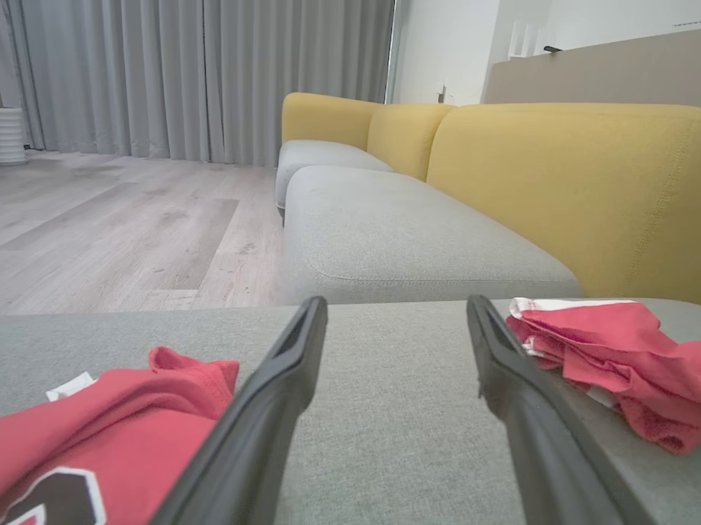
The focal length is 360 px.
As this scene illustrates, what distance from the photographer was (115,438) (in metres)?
0.15

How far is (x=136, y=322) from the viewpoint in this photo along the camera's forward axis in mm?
332

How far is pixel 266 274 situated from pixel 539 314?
3.635 ft

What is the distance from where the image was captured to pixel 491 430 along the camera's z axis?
220 millimetres

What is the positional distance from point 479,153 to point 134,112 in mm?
3047

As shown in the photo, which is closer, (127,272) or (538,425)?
(538,425)

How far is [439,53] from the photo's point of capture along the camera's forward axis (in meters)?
2.19

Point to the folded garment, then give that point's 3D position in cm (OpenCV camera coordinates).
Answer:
[658, 378], at (18.8, 7.1, 19.0)

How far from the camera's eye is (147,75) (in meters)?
3.04

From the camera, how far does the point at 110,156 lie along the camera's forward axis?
3.12 m

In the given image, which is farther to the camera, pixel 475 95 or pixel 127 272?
pixel 475 95

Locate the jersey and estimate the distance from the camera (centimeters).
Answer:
[73, 437], 14.7 centimeters

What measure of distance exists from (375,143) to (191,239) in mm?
1379

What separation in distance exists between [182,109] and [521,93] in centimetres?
277.8

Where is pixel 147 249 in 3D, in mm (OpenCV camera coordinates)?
(-750, -45, 1414)

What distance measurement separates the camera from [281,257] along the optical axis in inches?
56.93

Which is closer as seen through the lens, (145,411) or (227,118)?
(145,411)

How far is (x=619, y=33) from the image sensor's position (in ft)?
3.98

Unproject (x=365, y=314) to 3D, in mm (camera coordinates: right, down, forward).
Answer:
(16, 54, 367)
